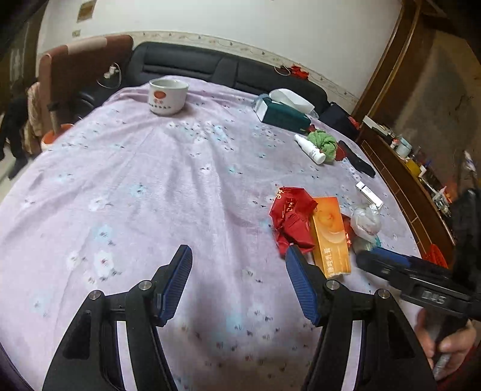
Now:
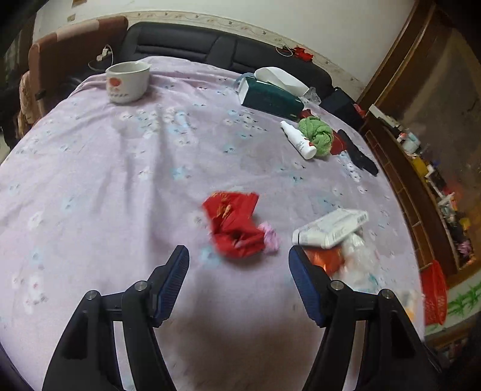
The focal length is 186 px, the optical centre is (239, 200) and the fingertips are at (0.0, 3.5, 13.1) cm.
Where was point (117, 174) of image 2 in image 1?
[182, 168]
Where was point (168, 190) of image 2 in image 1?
[229, 182]
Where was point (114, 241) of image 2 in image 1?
[194, 218]
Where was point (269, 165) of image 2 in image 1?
[292, 167]
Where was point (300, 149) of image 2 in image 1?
[312, 156]
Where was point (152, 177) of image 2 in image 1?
[216, 171]
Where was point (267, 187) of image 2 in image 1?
[295, 183]
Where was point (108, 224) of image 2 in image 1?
[184, 206]
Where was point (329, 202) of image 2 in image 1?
[340, 195]
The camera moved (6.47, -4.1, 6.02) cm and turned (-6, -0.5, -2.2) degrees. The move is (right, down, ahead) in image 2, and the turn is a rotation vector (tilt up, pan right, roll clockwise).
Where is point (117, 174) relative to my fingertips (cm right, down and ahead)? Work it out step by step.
Same point in image 1: (182, 168)
Lens distortion: too large to triangulate
Depth by eye ≈ 17.5 cm
Right of the camera ≈ -13.8 cm
Down from the camera ≈ -2.9 cm
From the fingertips = (right, down, depth) - fingertips = (-13.8, -2.9, 17.5) - (0.0, 3.5, 13.1) = (-13.8, -6.4, 4.4) cm
Is that point where the fingertips would close? no
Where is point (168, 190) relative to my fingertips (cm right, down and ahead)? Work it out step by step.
Same point in image 1: (229, 182)
Lens distortion: small
Without the rotation = (229, 182) rotated by (6, 0.5, 2.2) degrees = (232, 162)
Shift in x = 232 - 168 = 64 px
Pixels from centre = 232 - 239 = -7 px
Depth = (focal length · move right - pixels from centre · move ahead) / shift = (186 · 6.47 - (-7) · 6.02) / 64 = (1203.42 - (-42.14)) / 64 = 1245.56 / 64 = 19.5 cm
Right of the camera ≈ -7.8 cm
Down from the camera ≈ -1.1 cm
From the fingertips = (right, down, depth) - fingertips = (-7.8, -1.1, 19.5) - (0.0, 3.5, 13.1) = (-7.8, -4.6, 6.4) cm
Is that point where the fingertips would close? no
